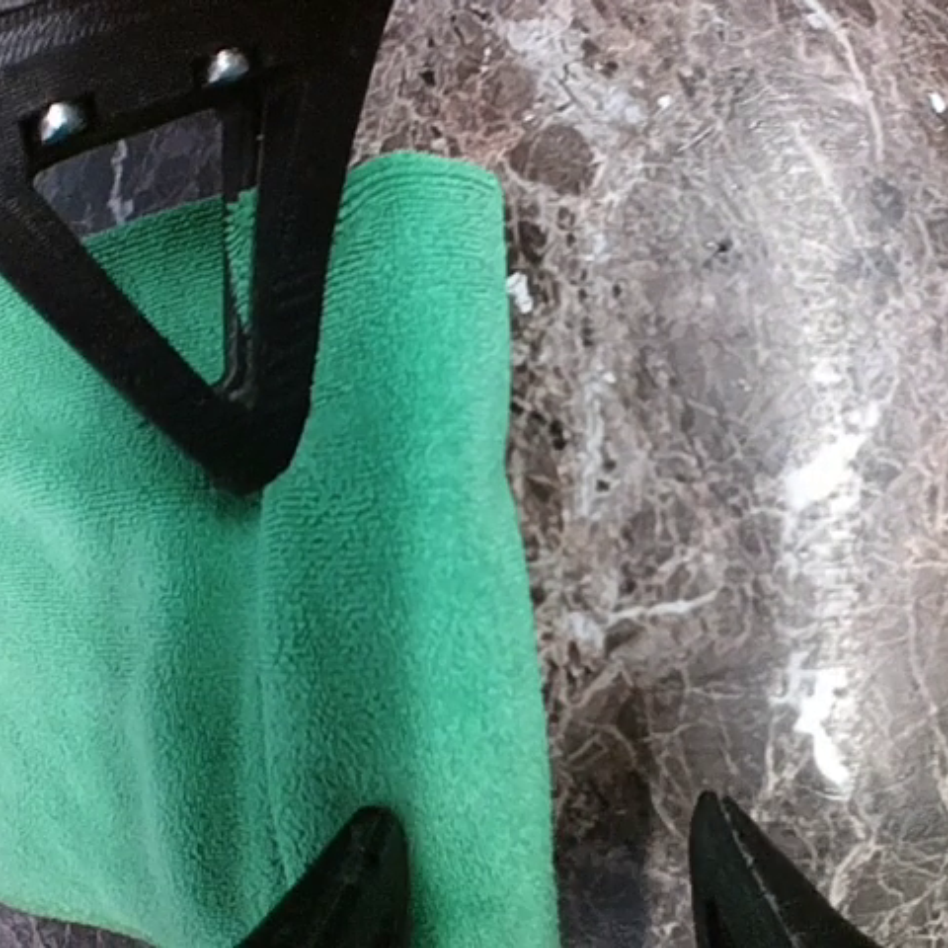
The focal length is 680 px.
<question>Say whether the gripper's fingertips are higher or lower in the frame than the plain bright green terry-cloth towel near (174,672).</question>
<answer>In the frame, the gripper's fingertips appear lower than the plain bright green terry-cloth towel near (174,672).</answer>
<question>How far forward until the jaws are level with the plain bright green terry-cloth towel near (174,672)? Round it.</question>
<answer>Something like 2 cm.</answer>
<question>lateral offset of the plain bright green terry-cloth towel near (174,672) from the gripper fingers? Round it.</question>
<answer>Roughly 7 cm left for the plain bright green terry-cloth towel near (174,672).</answer>
